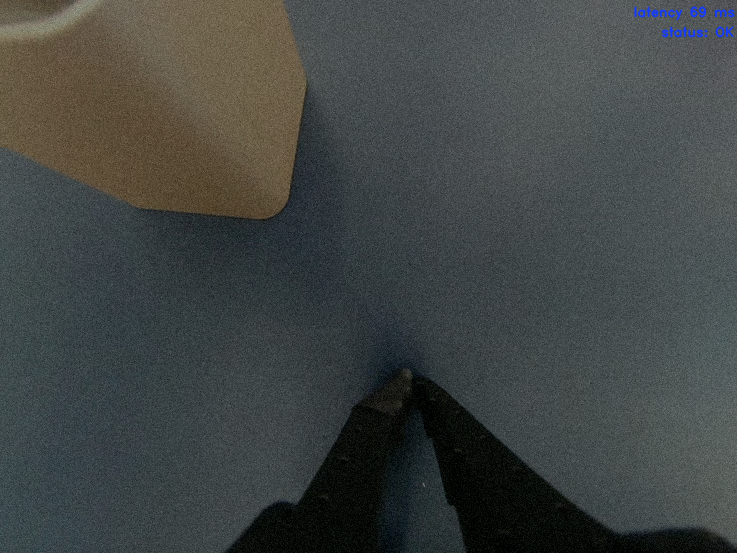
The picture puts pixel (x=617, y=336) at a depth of 12.9 centimetres.
